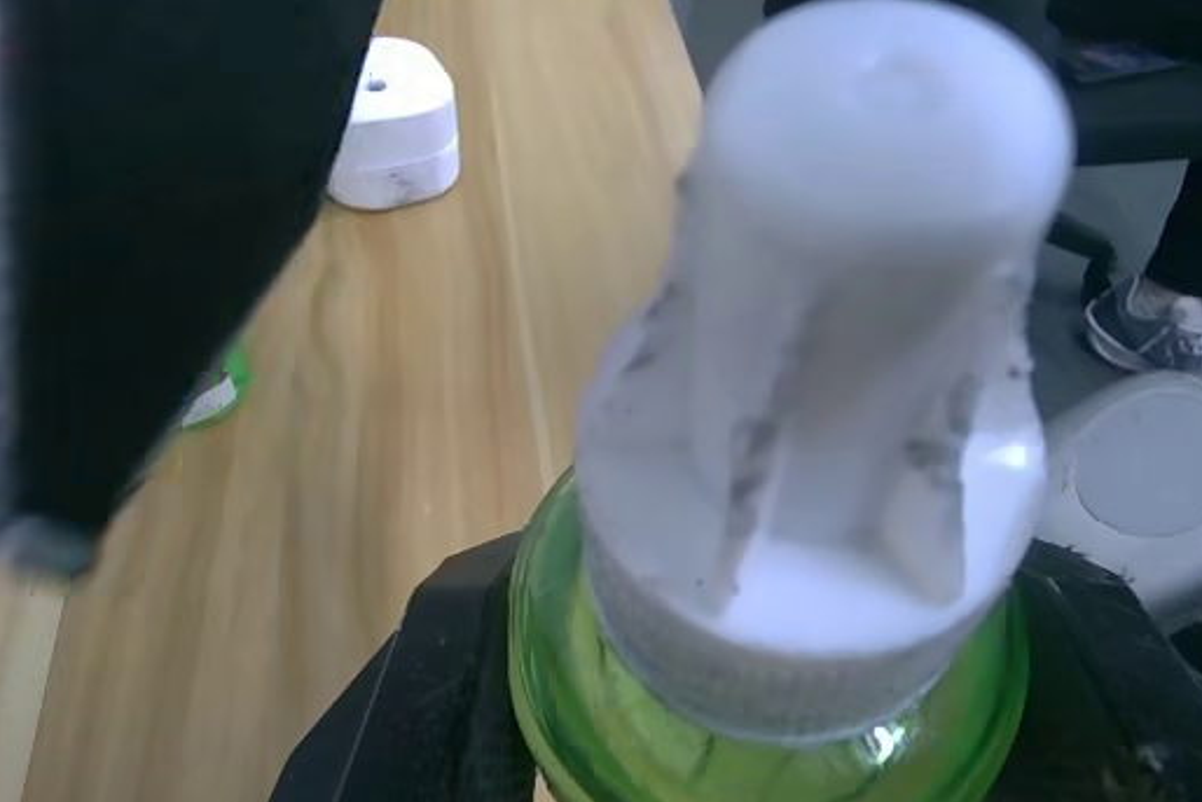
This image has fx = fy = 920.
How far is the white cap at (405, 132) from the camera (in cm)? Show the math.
Real size: about 6.2 cm
Edges: (384, 209), (429, 51)
Apparent size = sqrt((429 - 384)^2 + (209 - 51)^2) = 164 px
Distance = focal length * real size / apparent size = 920 * 6.2 / 164 = 34.8 cm
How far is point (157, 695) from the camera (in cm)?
24.2
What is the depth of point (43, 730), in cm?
23.4
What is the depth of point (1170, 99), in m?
0.89
